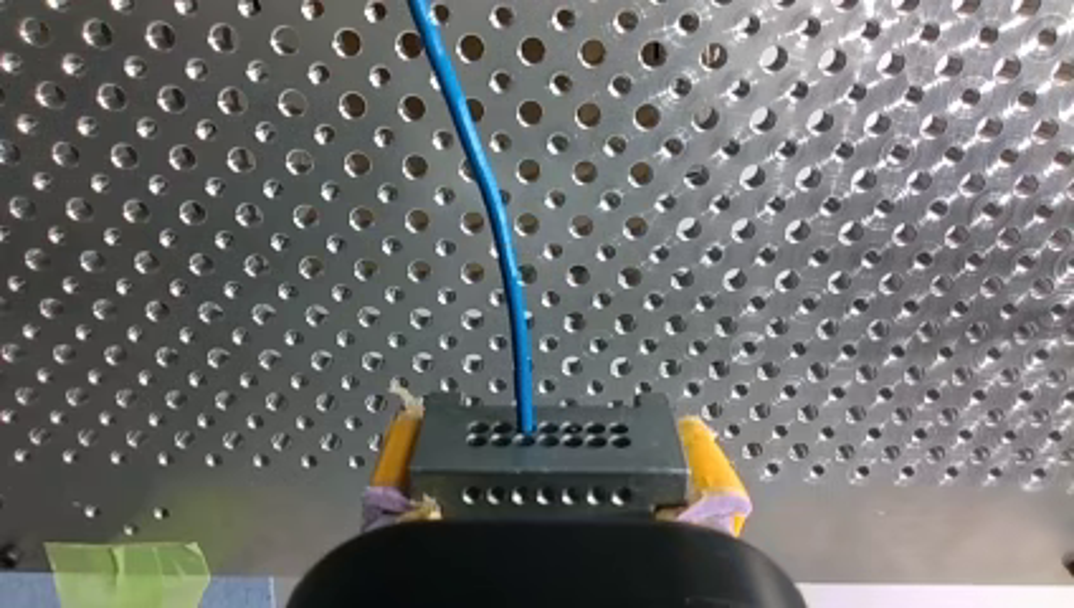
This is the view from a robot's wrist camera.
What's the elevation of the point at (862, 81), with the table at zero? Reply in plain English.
Its height is 0.0 centimeters.
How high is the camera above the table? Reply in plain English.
The camera is at 26.5 centimeters.
